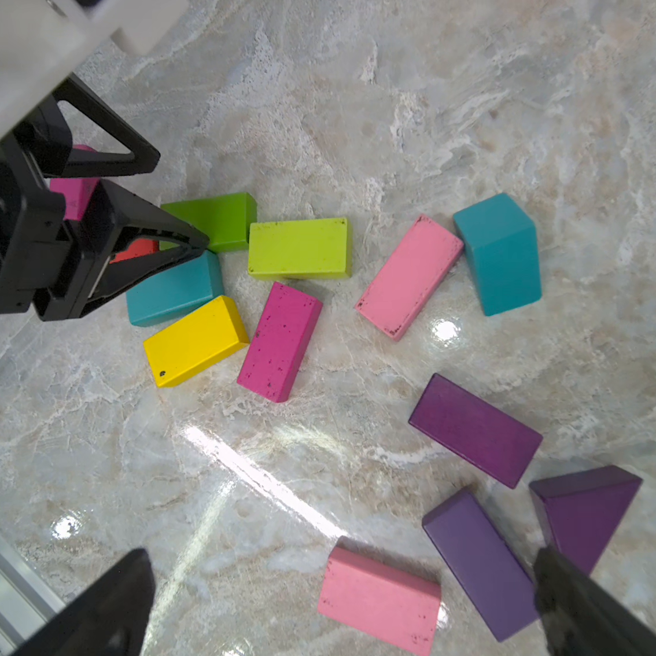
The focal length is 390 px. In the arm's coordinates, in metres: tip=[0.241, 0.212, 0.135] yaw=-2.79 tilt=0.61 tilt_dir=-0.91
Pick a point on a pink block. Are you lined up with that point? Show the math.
Pink block: pixel (380, 600)
Where the gripper would land if lowered vertically: (399, 471)
Gap right in the picture ~ -0.008 m
Gap up in the picture ~ -0.058 m
Picture right, in the arm's axes = (cos(yaw), sin(yaw)) = (cos(-2.79), sin(-2.79)) = (-0.939, -0.344)
Picture up, in the arm's axes = (-sin(yaw), cos(yaw)) = (0.344, -0.939)
Move = gap right * picture right + gap up * picture up = -0.008 * (-0.939, -0.344) + (-0.058) * (0.344, -0.939) = (-0.012, 0.057) m
Goal = tip + move = (0.241, 0.212) + (-0.012, 0.057) = (0.229, 0.269) m
Distance to move = sqrt((-0.012)**2 + 0.057**2) = 0.058 m
Lined up (within 0.02 m)? 0.058 >= 0.02, so no
